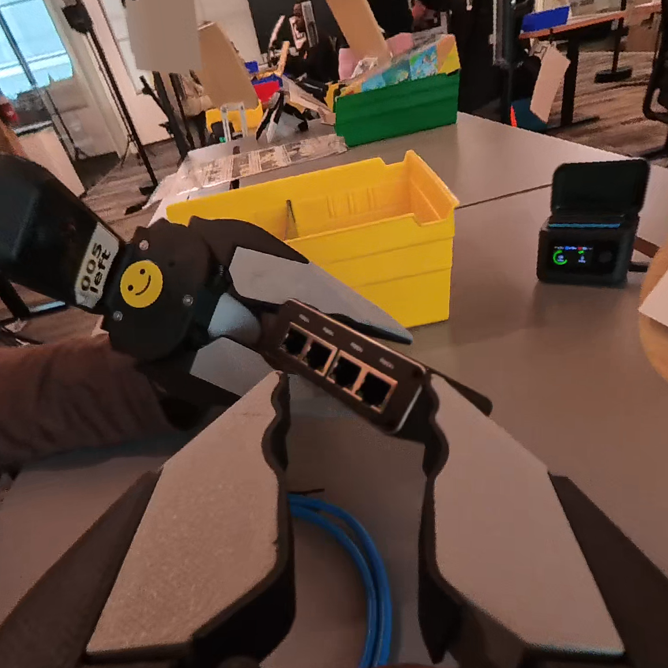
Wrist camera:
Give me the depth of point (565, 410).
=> The scene depth at point (565, 410) is 29.5 cm.
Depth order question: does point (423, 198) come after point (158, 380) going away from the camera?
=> yes
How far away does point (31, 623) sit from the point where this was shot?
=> The camera sees point (31, 623) at a depth of 6.1 cm.
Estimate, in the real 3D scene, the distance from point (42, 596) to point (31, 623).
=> The distance from point (42, 596) to point (31, 623) is 0.5 cm.
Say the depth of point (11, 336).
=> The scene depth at point (11, 336) is 208.1 cm.
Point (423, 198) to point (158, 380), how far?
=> Point (158, 380) lies at a distance from point (423, 198) of about 33.6 cm.
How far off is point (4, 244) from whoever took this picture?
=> The distance between the camera and point (4, 244) comes out to 18.4 cm.
